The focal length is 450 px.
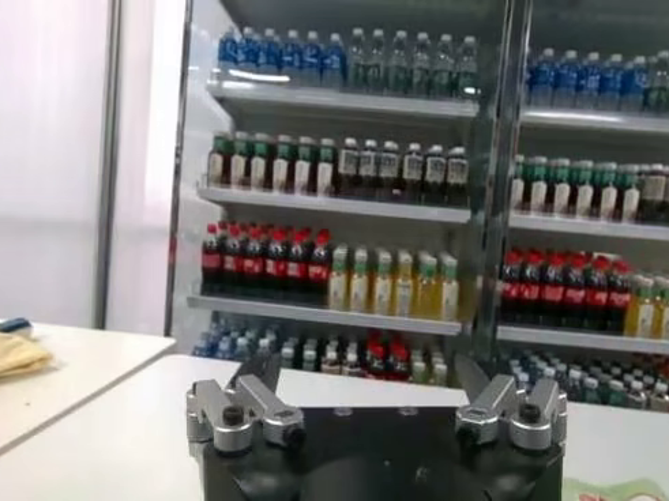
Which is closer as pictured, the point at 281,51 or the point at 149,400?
the point at 149,400

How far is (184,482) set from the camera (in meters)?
0.364

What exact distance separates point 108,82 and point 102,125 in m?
0.201

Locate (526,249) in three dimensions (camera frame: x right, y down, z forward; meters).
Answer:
(0.719, -0.002, 1.670)

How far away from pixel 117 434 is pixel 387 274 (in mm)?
1099

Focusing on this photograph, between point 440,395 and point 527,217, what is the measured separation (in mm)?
967

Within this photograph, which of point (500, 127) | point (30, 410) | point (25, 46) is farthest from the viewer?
point (25, 46)

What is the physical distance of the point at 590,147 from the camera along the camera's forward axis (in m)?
1.614

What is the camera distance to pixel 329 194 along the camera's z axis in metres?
1.478

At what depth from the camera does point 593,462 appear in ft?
1.499

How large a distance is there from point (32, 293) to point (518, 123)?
2.220m

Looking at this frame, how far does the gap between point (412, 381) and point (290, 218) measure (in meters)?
0.758

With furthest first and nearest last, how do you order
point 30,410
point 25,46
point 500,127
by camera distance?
1. point 25,46
2. point 500,127
3. point 30,410

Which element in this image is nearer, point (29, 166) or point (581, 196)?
point (581, 196)

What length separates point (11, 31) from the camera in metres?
2.058

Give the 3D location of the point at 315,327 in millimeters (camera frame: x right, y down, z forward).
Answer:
(-72, 293, 1708)

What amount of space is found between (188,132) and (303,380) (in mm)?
1039

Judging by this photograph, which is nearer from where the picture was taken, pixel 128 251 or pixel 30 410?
pixel 30 410

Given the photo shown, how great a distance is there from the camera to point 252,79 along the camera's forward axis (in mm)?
1516

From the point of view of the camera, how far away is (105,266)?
2148 mm

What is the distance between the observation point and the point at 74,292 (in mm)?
2136

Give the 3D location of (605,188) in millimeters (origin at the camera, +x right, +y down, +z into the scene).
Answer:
(867, -198, 1420)

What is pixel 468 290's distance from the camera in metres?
1.381
